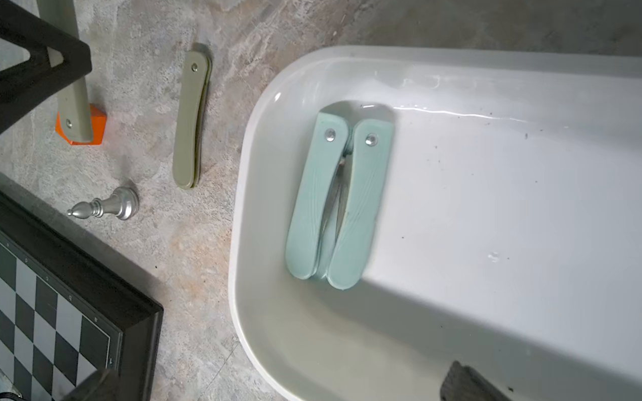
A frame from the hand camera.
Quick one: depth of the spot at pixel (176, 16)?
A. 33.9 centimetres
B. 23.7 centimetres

B. 23.7 centimetres

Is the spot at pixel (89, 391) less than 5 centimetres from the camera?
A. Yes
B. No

B. No

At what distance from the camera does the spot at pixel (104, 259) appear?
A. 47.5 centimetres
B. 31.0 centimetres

B. 31.0 centimetres

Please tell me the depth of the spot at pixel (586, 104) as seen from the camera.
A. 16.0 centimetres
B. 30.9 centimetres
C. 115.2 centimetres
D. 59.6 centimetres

A. 16.0 centimetres

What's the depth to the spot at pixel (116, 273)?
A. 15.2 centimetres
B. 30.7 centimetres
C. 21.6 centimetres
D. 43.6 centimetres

B. 30.7 centimetres

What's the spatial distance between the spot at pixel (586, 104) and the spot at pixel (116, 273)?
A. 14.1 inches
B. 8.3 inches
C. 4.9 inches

A. 14.1 inches

